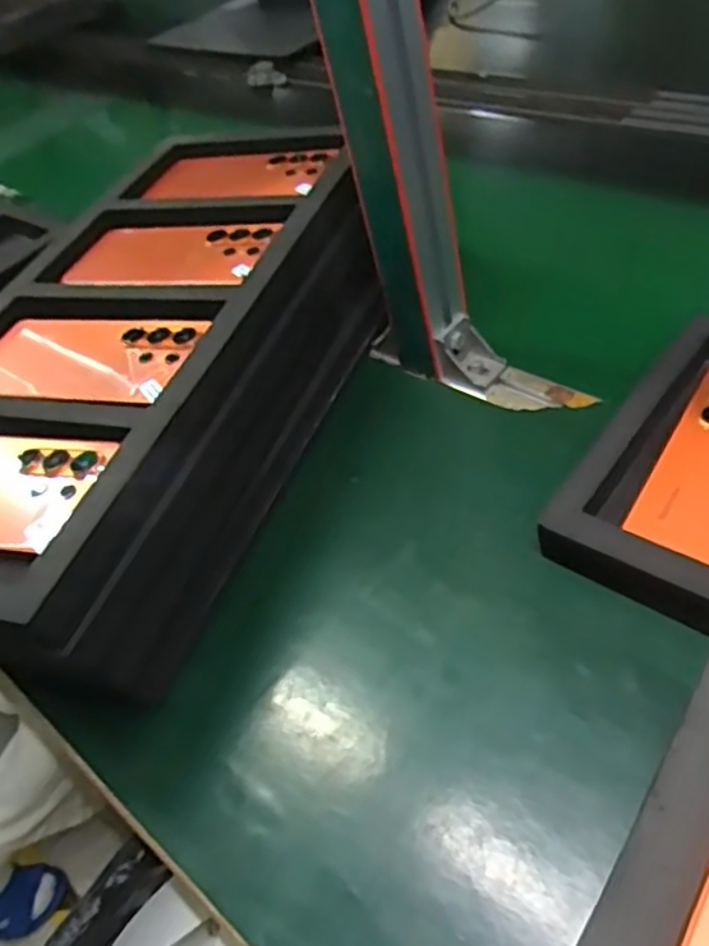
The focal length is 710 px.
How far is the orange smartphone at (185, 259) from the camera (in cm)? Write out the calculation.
Edges: (60, 281), (281, 225)
True size across the line of sight ≈ 17.8 cm
Size in the image = √((281 - 60)² + (281 - 225)²) = 228 px
Depth = focal length · true size / size in the image = 710 · 17.8 / 228 = 55.4 cm
